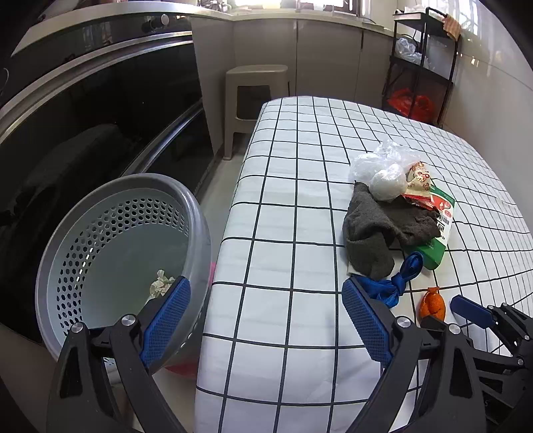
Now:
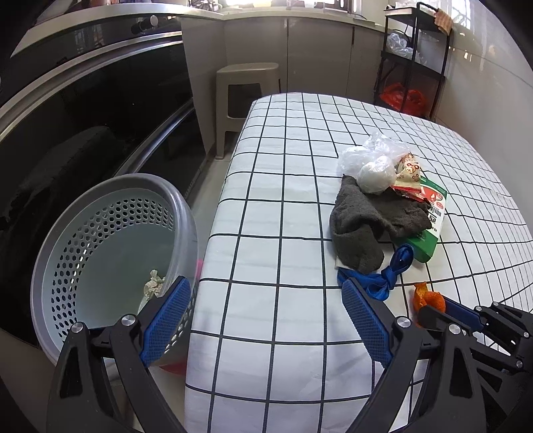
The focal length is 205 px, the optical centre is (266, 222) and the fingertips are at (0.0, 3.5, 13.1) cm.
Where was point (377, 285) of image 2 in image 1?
[388, 292]
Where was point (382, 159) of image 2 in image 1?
[394, 167]
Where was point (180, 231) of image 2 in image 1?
[193, 233]
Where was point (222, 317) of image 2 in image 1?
[236, 320]
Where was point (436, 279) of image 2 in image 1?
[442, 286]
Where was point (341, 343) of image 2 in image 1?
[352, 348]
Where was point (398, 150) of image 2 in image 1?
[409, 158]
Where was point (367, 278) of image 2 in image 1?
[377, 284]
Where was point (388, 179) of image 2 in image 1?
[399, 188]
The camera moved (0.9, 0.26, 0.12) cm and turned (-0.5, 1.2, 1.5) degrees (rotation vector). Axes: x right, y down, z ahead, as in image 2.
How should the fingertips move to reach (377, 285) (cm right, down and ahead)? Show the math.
In image 1: (388, 292)
Lens distortion: too large to triangulate
Depth by eye ≈ 13.9 cm
Right of the camera ≈ 8.8 cm
Down from the camera ≈ 5.0 cm
Offset = (right, down, depth) - fingertips = (8.8, 5.0, 13.9) - (0.0, 3.5, 13.1) = (8.8, 1.5, 0.8) cm
Is that point where the fingertips would close? no
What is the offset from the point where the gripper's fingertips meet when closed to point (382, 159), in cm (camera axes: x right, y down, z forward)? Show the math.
In image 1: (394, 167)
Lens distortion: too large to triangulate
Depth by eye ≈ 18.3 cm
Right of the camera ≈ 12.1 cm
Down from the camera ≈ -6.6 cm
Offset = (right, down, depth) - fingertips = (12.1, -6.6, 18.3) - (0.0, 3.5, 13.1) = (12.1, -10.1, 5.2) cm
Is that point where the fingertips would close? no
